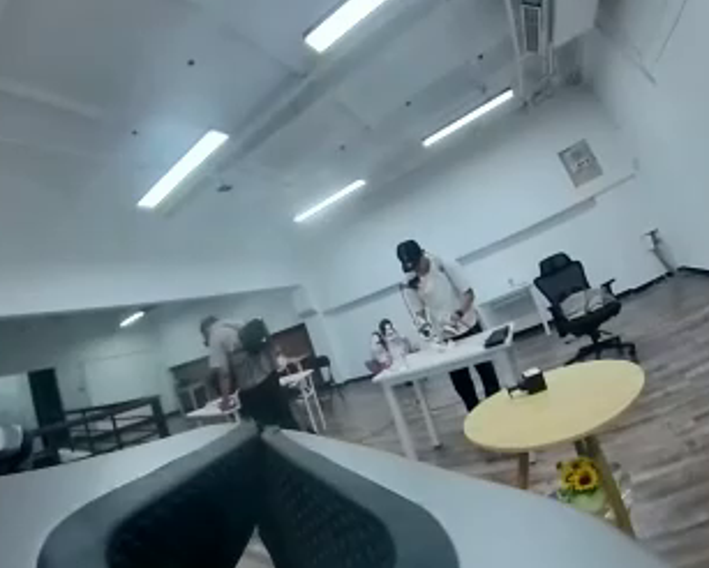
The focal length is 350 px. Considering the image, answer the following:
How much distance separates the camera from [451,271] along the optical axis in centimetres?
306.4

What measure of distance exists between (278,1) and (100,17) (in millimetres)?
1636

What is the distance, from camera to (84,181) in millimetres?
3719

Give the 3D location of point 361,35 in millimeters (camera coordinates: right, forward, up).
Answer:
(199, 3184, 2537)

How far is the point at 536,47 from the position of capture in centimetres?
352.9

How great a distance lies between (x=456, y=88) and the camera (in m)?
4.643

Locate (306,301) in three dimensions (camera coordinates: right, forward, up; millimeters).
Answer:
(-1032, 7615, -385)

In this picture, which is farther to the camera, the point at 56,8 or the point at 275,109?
the point at 275,109

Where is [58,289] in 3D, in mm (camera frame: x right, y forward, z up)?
(-3464, 3231, -158)

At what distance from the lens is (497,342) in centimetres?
232.2

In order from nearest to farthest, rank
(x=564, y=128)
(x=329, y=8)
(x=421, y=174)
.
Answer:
(x=329, y=8) < (x=564, y=128) < (x=421, y=174)

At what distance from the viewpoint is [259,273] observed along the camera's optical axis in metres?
6.570

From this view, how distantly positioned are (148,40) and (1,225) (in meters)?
2.807

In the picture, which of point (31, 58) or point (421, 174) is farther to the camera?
point (421, 174)

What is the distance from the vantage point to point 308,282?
25.263 ft

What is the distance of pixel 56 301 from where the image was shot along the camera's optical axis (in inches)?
125.33

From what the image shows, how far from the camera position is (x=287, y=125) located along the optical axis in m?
4.008

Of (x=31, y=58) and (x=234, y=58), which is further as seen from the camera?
(x=234, y=58)

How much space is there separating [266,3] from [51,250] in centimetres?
378.7

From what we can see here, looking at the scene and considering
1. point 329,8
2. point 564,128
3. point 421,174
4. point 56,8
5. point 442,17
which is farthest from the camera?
point 421,174

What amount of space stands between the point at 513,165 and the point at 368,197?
2.788 metres

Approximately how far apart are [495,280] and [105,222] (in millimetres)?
6346

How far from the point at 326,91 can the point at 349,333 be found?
513.2 centimetres
